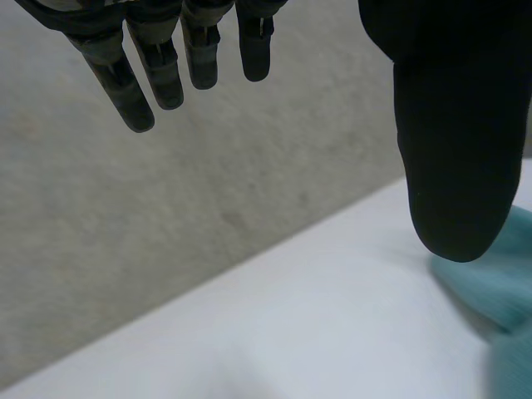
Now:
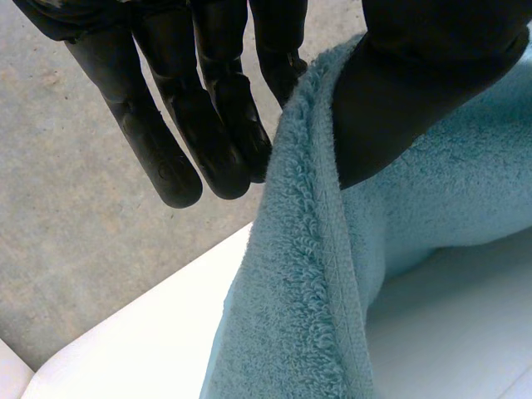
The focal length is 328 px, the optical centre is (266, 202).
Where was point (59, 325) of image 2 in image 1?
out of view
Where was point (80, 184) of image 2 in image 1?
[34, 229]
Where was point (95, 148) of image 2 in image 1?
[57, 196]
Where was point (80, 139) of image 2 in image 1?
[43, 185]
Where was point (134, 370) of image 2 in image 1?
out of view
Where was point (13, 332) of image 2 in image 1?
out of view
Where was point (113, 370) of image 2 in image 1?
out of view
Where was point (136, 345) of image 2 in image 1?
out of view
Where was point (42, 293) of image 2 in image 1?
out of view
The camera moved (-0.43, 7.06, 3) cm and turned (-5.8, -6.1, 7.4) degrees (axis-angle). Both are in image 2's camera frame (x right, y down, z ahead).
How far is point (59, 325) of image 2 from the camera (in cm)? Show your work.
Same point in image 1: out of view, so can't triangulate
Depth by eye ≈ 60.8 cm
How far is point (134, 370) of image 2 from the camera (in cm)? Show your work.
Same point in image 1: out of view, so can't triangulate
Depth by eye ≈ 42.4 cm
